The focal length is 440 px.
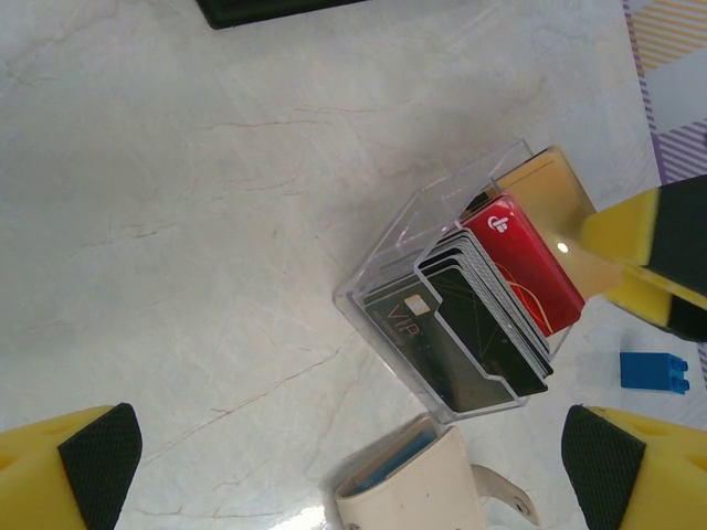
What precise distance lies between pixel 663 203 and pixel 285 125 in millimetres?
175

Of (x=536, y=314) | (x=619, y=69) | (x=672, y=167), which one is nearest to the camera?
(x=536, y=314)

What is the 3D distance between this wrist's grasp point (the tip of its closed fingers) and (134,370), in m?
0.107

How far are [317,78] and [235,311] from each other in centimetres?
13.5

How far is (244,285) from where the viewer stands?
19.4 cm

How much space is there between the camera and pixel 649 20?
0.586 metres

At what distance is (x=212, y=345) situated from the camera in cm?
18.2

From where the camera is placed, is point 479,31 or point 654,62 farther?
point 654,62

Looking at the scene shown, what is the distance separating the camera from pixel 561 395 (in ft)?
1.078

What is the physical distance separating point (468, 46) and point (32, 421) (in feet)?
1.137

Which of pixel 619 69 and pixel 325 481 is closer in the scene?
pixel 325 481

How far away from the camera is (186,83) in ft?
0.629

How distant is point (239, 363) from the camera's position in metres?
0.187

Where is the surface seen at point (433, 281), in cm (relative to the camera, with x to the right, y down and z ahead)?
(3.9, 0.7, 19.5)

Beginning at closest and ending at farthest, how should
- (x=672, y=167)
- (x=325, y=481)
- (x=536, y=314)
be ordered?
1. (x=325, y=481)
2. (x=536, y=314)
3. (x=672, y=167)

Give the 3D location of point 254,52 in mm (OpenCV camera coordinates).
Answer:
(-46, -107, 215)

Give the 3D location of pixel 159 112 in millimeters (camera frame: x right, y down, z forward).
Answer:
(-80, -66, 183)

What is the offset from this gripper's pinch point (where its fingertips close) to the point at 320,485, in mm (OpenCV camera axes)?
(-13, 67, 108)

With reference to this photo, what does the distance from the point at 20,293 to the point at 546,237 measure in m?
0.232

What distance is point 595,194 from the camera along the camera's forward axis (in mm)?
417

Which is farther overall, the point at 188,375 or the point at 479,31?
the point at 479,31

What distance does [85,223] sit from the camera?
0.527 ft

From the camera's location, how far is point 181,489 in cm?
16.6

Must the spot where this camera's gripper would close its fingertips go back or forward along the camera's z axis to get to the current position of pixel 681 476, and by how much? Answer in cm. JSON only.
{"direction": "back", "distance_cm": 3.1}

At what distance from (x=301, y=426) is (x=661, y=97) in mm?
662

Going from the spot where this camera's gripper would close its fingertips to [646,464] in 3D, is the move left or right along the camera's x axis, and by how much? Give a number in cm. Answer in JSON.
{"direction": "right", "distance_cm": 4.7}

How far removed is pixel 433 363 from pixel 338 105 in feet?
0.492
